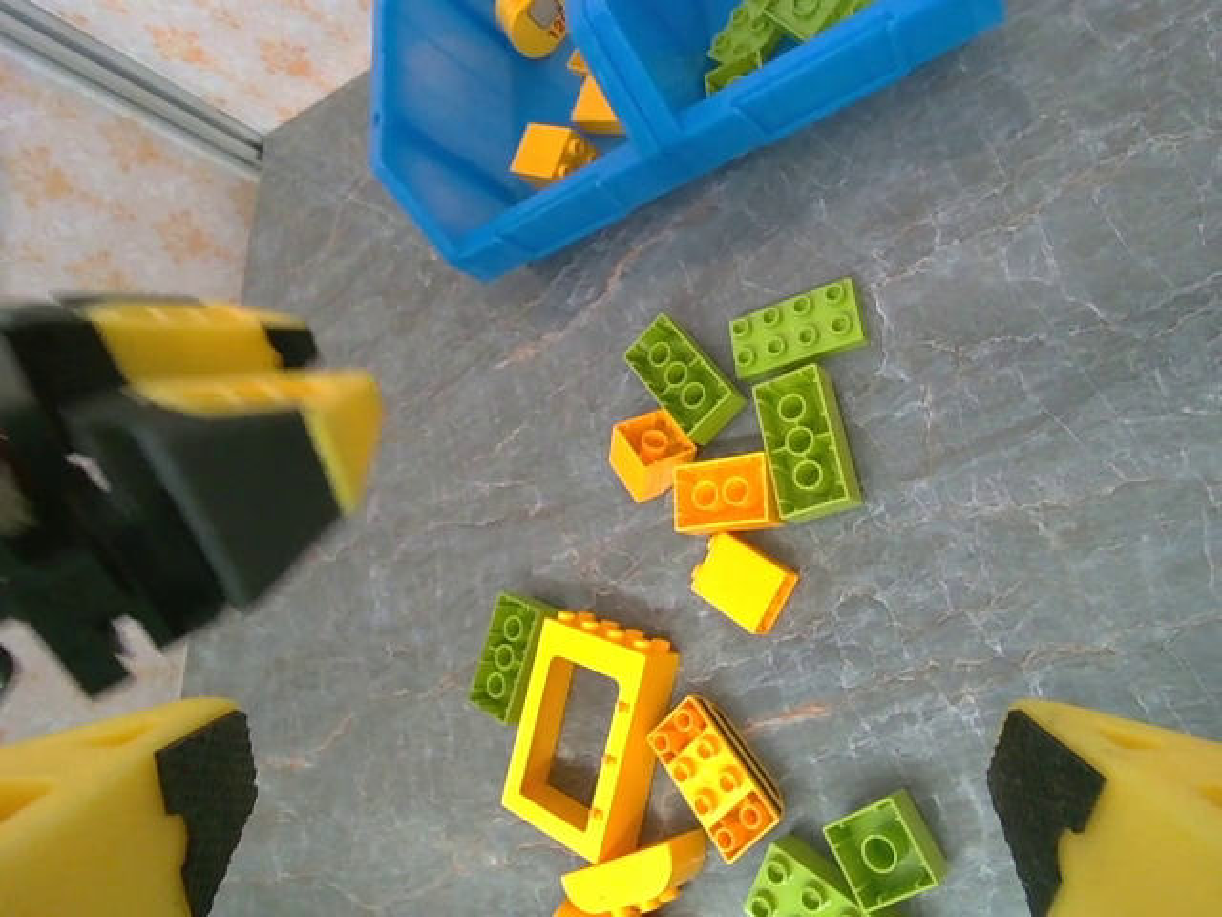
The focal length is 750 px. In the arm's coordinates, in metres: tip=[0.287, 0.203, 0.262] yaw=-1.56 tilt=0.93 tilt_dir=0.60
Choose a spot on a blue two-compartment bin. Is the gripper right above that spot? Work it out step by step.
Blue two-compartment bin: pixel (432, 115)
Spot straight below the gripper: (1008, 683)
Offset right in the image ≈ -0.256 m
Offset up in the image ≈ 0.329 m
Image right, in the arm's axes = (cos(yaw), sin(yaw)) = (cos(-1.56), sin(-1.56)) = (0.011, -1.000)
Image up, in the arm's axes = (-sin(yaw), cos(yaw)) = (1.000, 0.011)
Move = offset right * image right + offset up * image up = -0.256 * (0.011, -1.000) + 0.329 * (1.000, 0.011) = (0.326, 0.260) m
Target = tip + move = (0.287, 0.203) + (0.326, 0.260) = (0.613, 0.463) m
Distance to move = sqrt(0.326^2 + 0.260^2) = 0.417 m
Lined up (within 0.02 m)? 0.417 >= 0.02, so no
